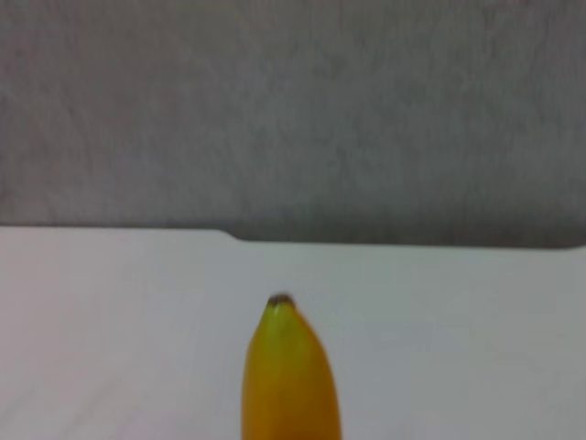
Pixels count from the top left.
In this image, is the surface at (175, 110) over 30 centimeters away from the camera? Yes.
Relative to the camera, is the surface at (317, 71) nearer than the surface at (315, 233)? Yes.
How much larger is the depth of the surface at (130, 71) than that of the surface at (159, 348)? 14.1 centimeters.
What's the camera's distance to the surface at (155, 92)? 60.4 centimeters.
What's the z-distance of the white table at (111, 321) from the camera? 51.6 centimeters.
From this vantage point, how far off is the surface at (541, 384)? 35.4 centimeters.
